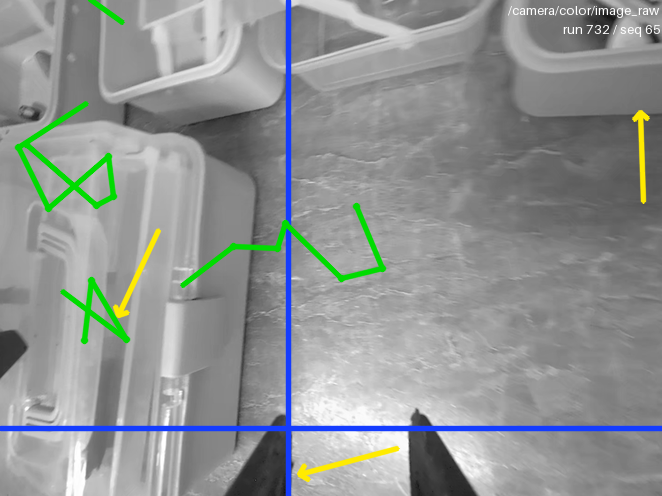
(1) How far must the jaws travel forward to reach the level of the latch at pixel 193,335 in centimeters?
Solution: Roughly 10.7 cm ahead of the tips.
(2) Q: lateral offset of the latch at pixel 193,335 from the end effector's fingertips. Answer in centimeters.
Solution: Best guess: 10.6 cm left.
